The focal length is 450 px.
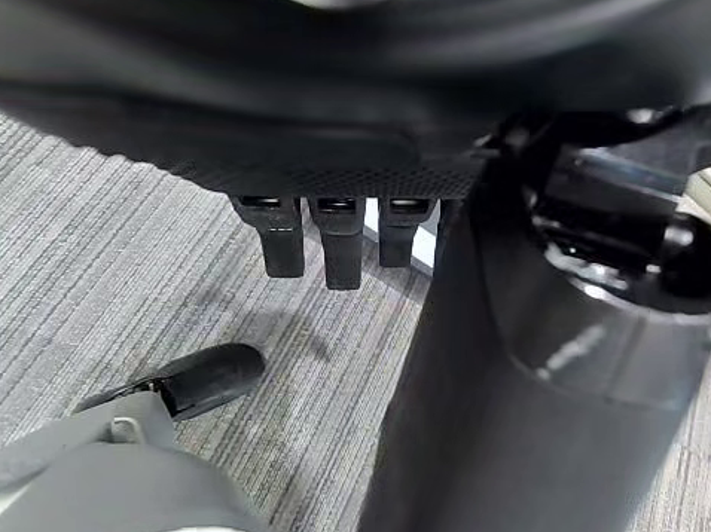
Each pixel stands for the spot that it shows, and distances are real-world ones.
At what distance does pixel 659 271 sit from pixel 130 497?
0.579 feet

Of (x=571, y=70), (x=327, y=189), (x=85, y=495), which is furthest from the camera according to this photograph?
(x=85, y=495)

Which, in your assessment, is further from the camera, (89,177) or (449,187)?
(89,177)

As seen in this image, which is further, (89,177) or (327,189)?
(89,177)

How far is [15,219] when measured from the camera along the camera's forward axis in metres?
0.564

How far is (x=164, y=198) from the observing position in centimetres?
61.5

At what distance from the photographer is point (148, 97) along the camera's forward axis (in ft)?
0.190

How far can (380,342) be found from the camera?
0.694 m

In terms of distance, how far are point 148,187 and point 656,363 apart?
64.1 cm

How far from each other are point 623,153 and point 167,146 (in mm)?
63

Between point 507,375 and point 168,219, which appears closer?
point 507,375

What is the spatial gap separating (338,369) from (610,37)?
64.5cm

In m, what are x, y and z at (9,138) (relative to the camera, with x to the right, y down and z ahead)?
(-0.405, -0.151, 0.577)

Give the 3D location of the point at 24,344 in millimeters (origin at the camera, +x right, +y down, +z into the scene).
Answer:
(-361, 85, 547)

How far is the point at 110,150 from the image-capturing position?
7.0 cm

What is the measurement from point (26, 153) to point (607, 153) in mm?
681

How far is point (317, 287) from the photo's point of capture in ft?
2.196

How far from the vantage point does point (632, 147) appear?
5.7 cm

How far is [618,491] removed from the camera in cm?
7.0

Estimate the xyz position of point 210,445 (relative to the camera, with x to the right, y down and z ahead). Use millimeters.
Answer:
(-178, 223, 599)

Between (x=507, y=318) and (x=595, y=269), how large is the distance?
0.014 meters

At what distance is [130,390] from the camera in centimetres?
55.0

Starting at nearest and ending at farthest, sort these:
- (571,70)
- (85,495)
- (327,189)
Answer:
1. (571,70)
2. (327,189)
3. (85,495)
